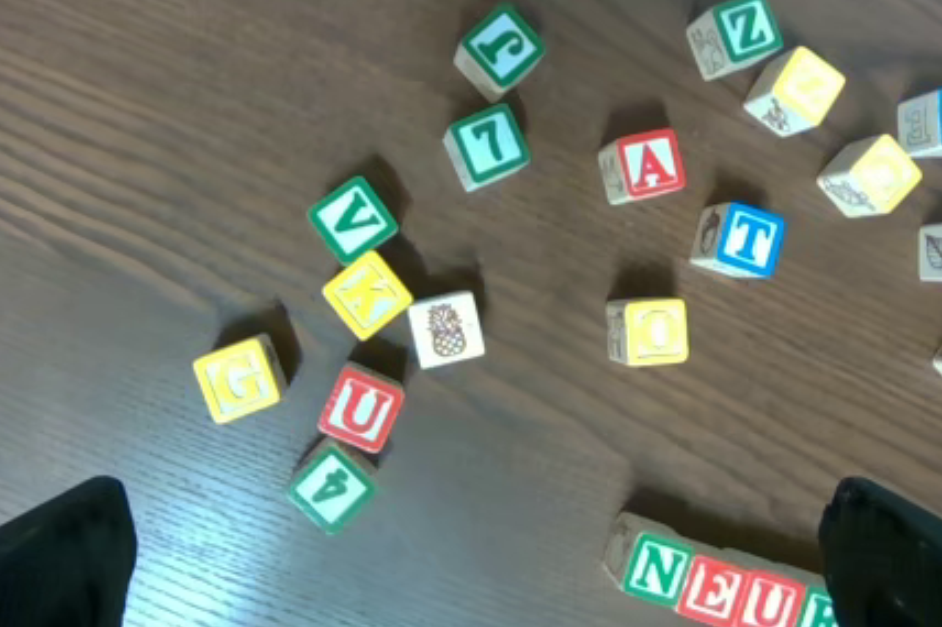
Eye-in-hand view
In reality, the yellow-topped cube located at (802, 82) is 37mm wide.
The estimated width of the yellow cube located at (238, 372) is 34mm.
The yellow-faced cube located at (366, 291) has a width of 29mm.
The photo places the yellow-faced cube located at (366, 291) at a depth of 320mm.
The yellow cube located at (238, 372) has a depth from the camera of 313mm.
